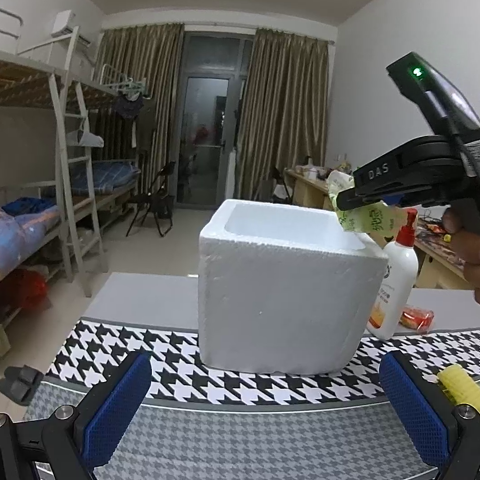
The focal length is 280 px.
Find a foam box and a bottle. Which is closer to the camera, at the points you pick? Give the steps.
Foam box: pixel (288, 286), depth ≈ 25.2 cm
Bottle: pixel (401, 274), depth ≈ 34.6 cm
Depths: 25.2 < 34.6
Closer: foam box
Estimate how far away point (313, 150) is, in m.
3.516
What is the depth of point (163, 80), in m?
2.806
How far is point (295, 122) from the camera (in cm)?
335.8
